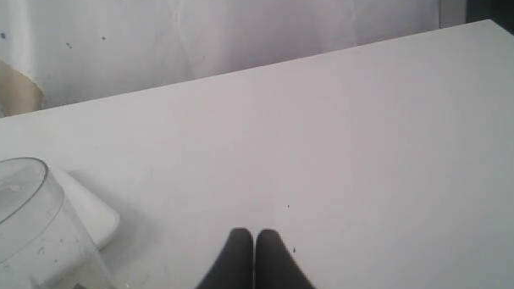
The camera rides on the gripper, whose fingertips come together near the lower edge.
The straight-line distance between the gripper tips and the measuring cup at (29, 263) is 19 cm.
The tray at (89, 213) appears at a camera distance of 50 cm.
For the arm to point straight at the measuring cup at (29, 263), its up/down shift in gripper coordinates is 7 cm down.
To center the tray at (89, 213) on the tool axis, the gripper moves 19 cm left and 16 cm down.
